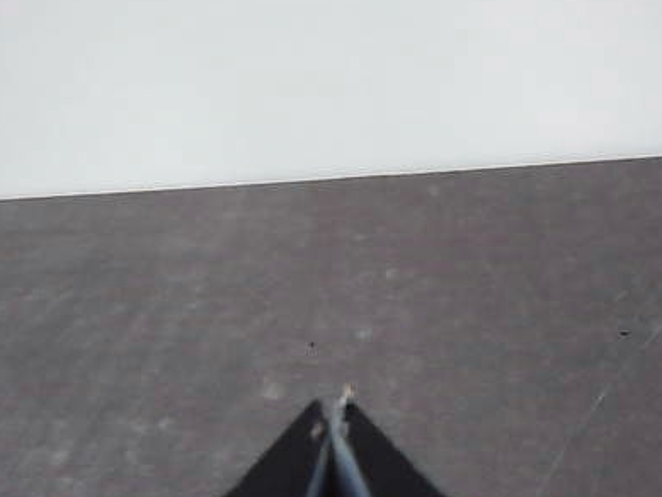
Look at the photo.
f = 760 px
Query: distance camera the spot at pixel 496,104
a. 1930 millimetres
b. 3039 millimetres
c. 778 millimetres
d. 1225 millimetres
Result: c.
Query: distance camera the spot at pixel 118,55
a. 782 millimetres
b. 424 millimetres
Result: a.
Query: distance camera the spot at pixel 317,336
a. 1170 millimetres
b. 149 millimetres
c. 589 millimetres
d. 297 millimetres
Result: c.
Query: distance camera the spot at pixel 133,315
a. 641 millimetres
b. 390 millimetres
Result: a.
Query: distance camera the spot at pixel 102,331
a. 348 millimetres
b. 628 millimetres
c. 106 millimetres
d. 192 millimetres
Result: b.
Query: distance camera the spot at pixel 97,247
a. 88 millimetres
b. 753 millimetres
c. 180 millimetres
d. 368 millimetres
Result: b.
